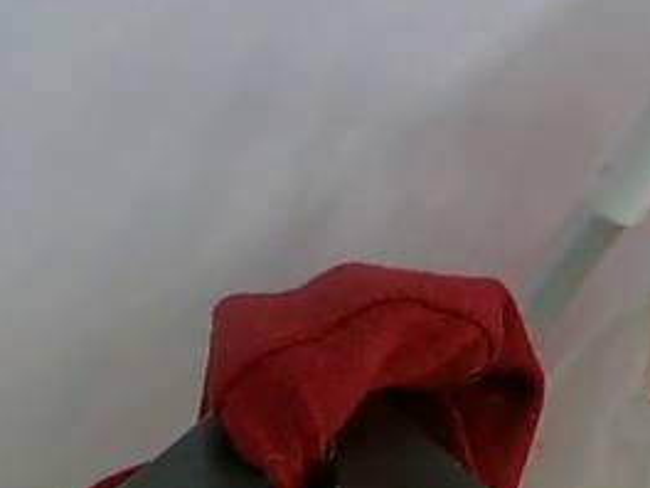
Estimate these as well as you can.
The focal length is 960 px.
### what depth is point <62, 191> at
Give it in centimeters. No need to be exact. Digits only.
52

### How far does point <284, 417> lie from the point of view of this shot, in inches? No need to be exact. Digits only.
4

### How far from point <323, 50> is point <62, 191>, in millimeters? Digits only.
162

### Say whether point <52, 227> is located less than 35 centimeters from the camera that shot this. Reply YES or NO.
NO.

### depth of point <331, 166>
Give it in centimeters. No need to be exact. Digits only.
60

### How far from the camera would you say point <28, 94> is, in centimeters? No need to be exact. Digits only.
47

